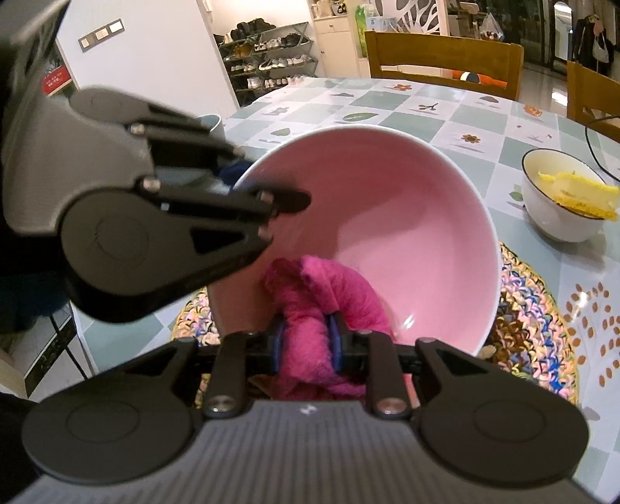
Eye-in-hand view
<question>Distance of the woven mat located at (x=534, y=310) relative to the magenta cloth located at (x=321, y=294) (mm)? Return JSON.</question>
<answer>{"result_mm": 187}</answer>
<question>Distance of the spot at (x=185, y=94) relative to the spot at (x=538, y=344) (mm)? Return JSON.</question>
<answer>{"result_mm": 1876}</answer>
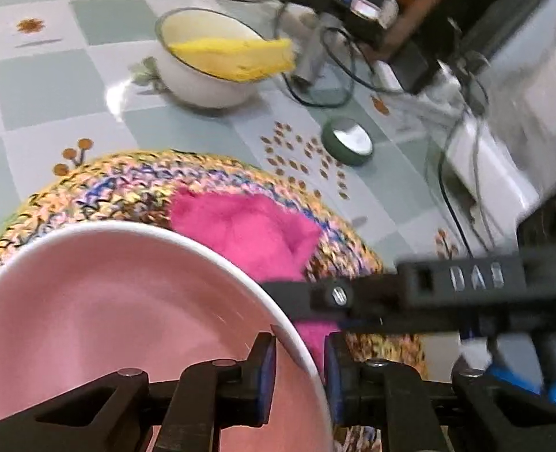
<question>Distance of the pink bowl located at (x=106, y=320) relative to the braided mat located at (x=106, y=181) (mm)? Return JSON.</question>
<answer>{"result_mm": 164}</answer>
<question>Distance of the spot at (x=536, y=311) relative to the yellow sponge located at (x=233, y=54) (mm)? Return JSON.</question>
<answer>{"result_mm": 284}</answer>
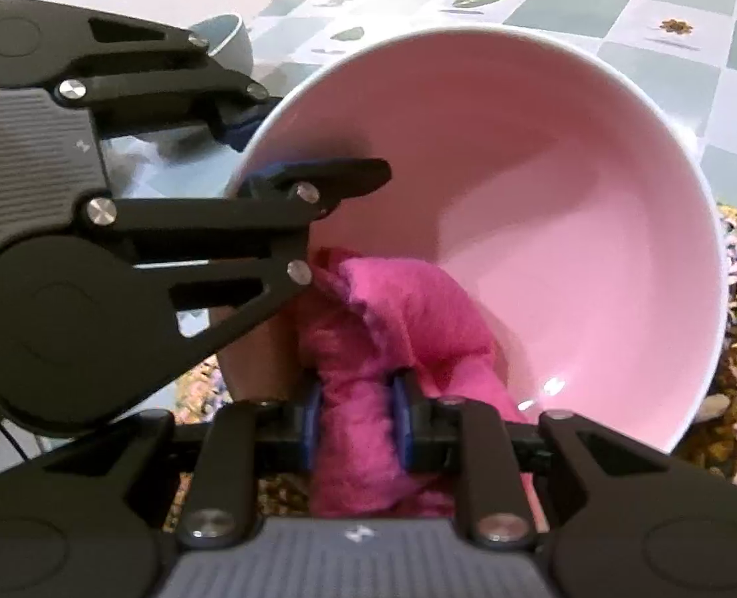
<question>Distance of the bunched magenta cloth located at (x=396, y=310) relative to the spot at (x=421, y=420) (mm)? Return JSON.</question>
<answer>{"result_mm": 37}</answer>
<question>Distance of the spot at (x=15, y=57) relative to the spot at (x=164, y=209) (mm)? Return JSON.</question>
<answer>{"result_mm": 65}</answer>
